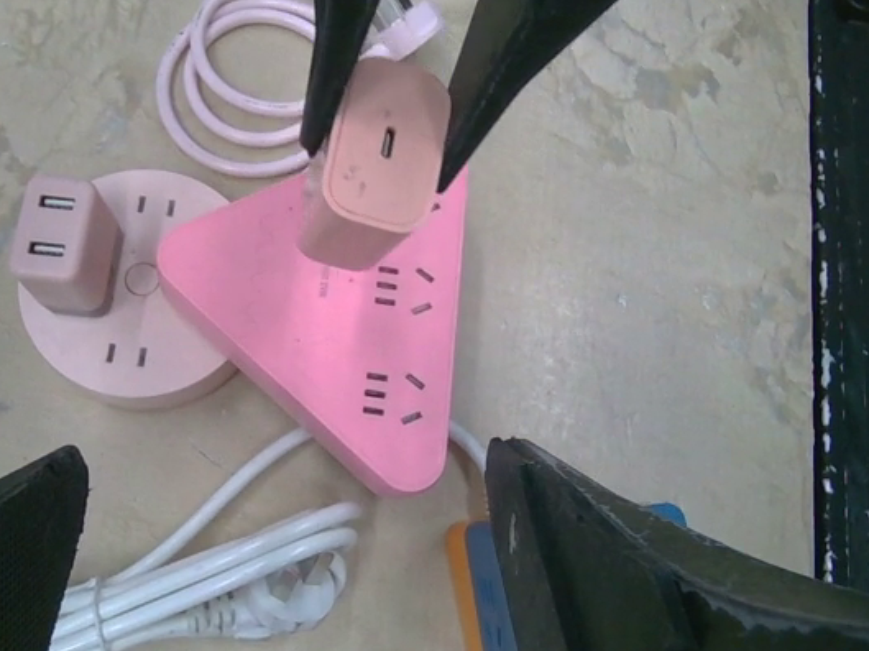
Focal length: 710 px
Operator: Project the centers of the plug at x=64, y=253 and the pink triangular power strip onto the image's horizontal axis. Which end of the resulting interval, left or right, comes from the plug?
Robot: Left
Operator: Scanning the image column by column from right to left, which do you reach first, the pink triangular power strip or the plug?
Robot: The pink triangular power strip
